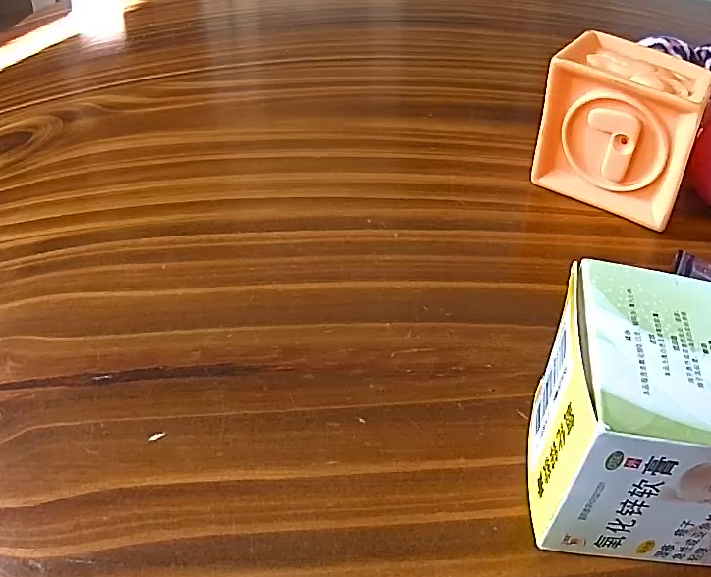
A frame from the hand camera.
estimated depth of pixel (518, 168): 9.2 inches
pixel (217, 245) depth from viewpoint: 7.9 inches
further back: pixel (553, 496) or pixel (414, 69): pixel (414, 69)
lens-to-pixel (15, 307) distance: 7.3 inches
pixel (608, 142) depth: 7.8 inches
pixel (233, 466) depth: 5.3 inches
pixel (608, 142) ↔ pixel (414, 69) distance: 5.9 inches
